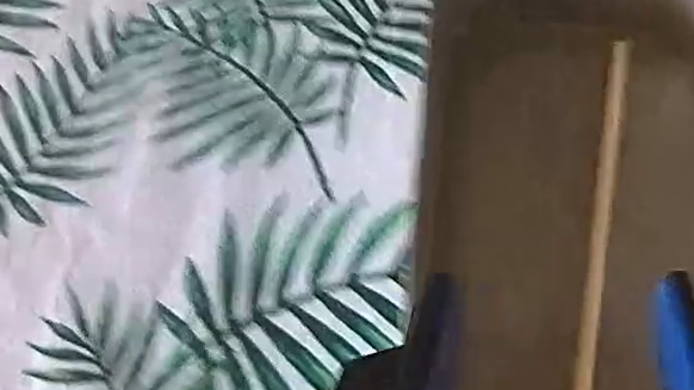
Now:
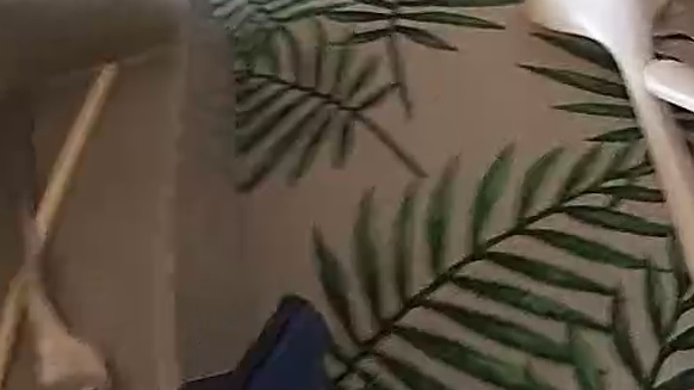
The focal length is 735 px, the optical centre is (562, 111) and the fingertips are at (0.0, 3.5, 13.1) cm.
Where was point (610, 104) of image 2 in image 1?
out of view
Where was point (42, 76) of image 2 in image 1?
[503, 14]
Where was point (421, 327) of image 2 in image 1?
out of view
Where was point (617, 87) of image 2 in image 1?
out of view
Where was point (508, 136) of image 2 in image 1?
out of view
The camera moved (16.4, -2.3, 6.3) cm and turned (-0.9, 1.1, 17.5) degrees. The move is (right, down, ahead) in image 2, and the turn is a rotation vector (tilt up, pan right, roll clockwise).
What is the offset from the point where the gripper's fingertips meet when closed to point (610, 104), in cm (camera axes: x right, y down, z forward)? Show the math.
Match in image 1: out of view, so can't triangulate
Estimated depth ≈ 23.0 cm
Right of the camera = (x - centre x) × depth / focal length = (610 - 562) × 23.0 / 735 = 1.5 cm
Down from the camera = (y - centre y) × depth / focal length = (104 - 111) × 23.0 / 735 = -0.2 cm
Offset = (right, down, depth) - fingertips = (1.5, -0.2, 23.0) - (0.0, 3.5, 13.1) = (1.5, -3.7, 9.9) cm
Would the fingertips close on that exact spot? no
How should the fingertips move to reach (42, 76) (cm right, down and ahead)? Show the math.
Match in image 1: (503, 14)
Lens distortion: too large to triangulate
Estimated depth ≈ 22.9 cm
Right of the camera ≈ -19.8 cm
Down from the camera ≈ -1.3 cm
Offset = (right, down, depth) - fingertips = (-19.8, -1.3, 22.9) - (0.0, 3.5, 13.1) = (-19.8, -4.8, 9.8) cm
Would the fingertips close on that exact spot? no
